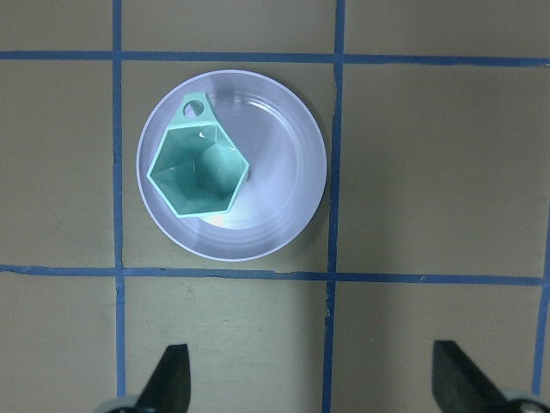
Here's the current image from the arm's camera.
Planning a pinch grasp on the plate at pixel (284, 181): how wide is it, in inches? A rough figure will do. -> 8 in.
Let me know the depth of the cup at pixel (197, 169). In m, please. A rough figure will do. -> 0.44 m.
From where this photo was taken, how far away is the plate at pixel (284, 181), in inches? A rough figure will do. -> 17 in.
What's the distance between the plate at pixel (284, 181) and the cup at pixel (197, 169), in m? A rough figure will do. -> 0.10 m.
